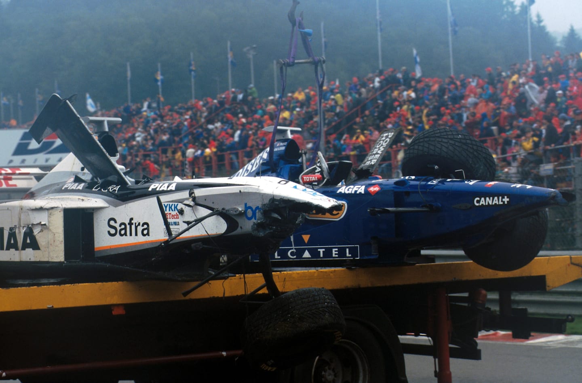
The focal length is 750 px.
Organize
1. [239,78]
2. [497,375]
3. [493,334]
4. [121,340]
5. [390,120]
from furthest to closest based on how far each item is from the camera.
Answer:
[239,78], [390,120], [493,334], [497,375], [121,340]

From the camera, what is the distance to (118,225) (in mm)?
5086

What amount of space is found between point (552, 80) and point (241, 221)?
15.6m

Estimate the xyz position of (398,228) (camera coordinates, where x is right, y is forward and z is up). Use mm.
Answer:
(867, 6039, -299)

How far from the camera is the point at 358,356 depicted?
205 inches

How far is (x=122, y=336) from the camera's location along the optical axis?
456cm

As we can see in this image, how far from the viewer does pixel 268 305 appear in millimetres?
4375

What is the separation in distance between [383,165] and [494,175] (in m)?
8.26

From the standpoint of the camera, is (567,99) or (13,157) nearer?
(567,99)

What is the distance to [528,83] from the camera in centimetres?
1745

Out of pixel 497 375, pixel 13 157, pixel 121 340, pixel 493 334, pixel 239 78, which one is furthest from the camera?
pixel 239 78

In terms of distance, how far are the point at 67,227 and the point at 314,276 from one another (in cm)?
170

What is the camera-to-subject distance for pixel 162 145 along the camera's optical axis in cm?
2867

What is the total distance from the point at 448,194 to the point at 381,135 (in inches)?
69.0

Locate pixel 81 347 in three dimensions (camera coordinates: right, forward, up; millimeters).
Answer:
(-1240, 4430, -919)

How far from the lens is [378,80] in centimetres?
2372

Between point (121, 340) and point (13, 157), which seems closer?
point (121, 340)

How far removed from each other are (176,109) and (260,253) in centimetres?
3157

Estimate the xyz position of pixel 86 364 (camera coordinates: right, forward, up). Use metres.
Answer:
(-1.18, 4.32, -1.00)

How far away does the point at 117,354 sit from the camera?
454 centimetres

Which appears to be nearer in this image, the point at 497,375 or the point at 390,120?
the point at 497,375

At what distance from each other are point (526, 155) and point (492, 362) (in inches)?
203

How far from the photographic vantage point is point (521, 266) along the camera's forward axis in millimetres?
6246
